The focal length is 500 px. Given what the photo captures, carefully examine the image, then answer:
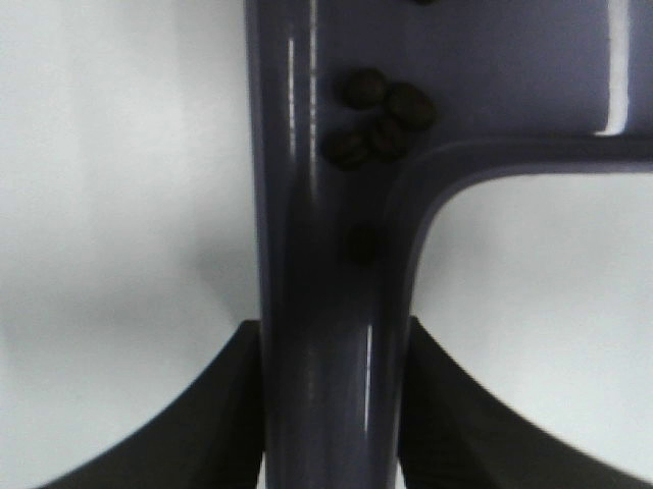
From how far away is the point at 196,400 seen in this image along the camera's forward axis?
8.2 centimetres

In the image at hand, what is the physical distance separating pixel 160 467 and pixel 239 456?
1.06 inches

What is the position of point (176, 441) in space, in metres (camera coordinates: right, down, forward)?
(-0.021, 0.030, 0.070)

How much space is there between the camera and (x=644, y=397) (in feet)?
0.458

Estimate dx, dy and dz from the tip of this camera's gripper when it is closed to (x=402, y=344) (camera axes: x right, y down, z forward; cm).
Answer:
(1.7, -0.6, -1.4)

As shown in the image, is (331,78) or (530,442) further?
(331,78)

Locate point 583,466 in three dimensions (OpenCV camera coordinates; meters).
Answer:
(0.033, 0.031, 0.064)

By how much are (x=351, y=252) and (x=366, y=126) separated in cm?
2.7

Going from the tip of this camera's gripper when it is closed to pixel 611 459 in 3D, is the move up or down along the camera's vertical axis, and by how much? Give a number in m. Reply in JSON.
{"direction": "down", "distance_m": 0.036}

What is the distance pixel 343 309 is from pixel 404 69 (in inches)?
2.10

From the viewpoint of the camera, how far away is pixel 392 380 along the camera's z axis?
116 mm

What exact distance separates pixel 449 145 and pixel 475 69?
0.016m

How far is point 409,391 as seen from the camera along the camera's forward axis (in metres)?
0.102

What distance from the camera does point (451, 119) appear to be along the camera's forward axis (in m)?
0.106

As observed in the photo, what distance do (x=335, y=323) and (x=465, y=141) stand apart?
0.163 feet

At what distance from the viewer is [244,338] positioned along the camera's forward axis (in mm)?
105

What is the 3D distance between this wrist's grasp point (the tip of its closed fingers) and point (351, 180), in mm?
43

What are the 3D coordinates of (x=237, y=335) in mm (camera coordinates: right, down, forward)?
(-19, 24, 107)

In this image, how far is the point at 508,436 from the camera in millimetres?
72

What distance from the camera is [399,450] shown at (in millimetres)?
112

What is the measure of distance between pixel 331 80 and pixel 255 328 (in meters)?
0.055

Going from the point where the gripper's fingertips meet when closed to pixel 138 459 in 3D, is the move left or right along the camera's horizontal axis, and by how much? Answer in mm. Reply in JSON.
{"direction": "left", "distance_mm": 24}

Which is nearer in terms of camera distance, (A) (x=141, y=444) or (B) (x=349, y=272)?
(A) (x=141, y=444)

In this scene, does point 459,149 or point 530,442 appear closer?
point 530,442

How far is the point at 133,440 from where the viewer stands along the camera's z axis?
0.071 metres
